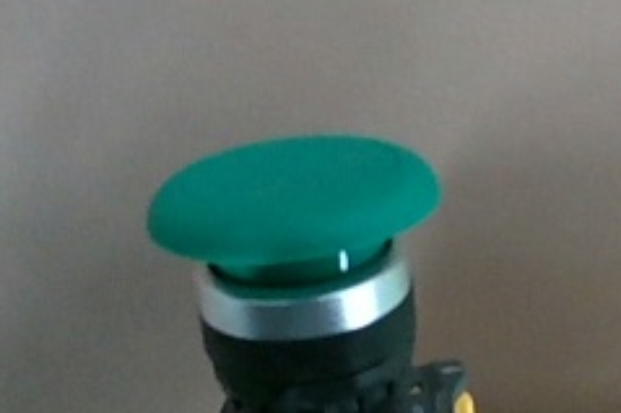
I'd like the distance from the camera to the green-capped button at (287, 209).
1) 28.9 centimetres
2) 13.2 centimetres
2)
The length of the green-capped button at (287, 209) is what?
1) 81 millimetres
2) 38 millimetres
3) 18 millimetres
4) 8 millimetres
2)
